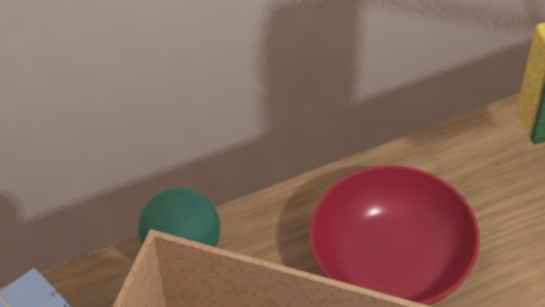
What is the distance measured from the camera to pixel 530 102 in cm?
87.7

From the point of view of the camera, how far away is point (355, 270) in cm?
100.9

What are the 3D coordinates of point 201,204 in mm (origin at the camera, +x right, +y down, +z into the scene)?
(-57, 41, 984)

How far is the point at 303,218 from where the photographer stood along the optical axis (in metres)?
1.05

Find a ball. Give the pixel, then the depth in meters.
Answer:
(180, 216), 0.972 meters

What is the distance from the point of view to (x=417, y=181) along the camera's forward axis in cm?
102.8

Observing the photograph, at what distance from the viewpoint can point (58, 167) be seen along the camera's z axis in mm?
1380

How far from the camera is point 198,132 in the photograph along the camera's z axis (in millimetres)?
1440

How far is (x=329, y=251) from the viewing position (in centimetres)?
100.8

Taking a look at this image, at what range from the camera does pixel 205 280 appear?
0.92 metres
